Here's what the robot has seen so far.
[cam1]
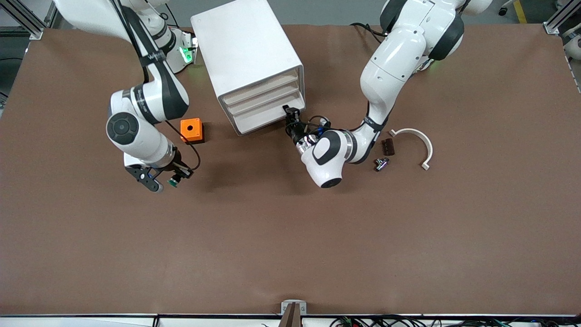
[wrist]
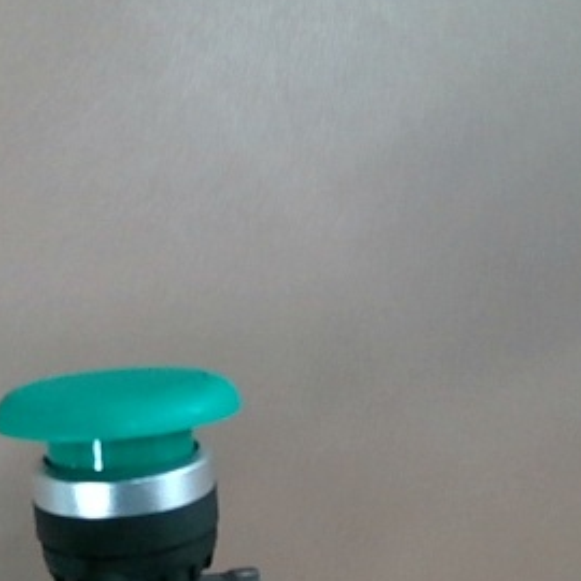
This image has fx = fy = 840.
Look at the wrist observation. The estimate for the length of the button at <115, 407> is 3.5cm.
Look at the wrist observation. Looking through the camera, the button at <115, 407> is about 12.5cm away.
